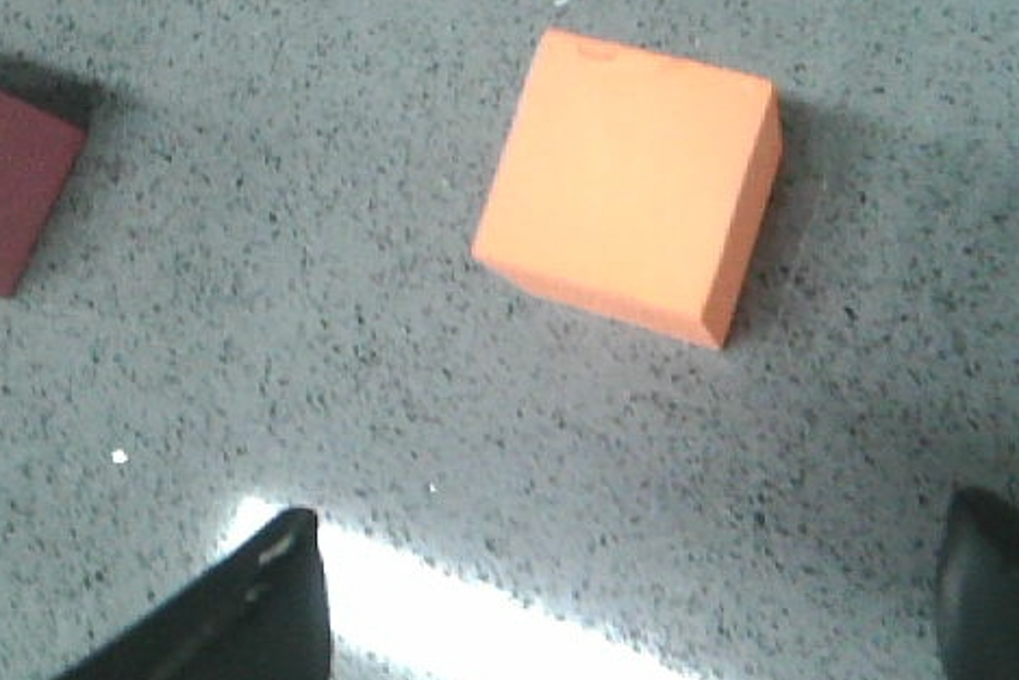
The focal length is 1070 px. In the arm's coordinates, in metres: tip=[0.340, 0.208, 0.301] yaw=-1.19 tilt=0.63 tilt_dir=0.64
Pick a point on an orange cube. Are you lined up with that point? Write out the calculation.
Orange cube: at (644, 155)
Spot straight below the gripper: (781, 563)
Error right in the image ≈ -0.023 m
Error up in the image ≈ 0.096 m
Image right, in the arm's axes = (cos(yaw), sin(yaw)) = (cos(-1.19), sin(-1.19)) = (0.372, -0.928)
Image up, in the arm's axes = (-sin(yaw), cos(yaw)) = (0.928, 0.372)
Move = error right × image right + error up × image up = -0.023 × (0.372, -0.928) + 0.096 × (0.928, 0.372) = (0.081, 0.057) m
Goal = tip + move = (0.340, 0.208) + (0.081, 0.057) = (0.421, 0.265) m
Length of the move = √(0.081² + 0.057²) = 0.099 m
Lined up (within 0.02 m)? 0.099 ≥ 0.02, so no
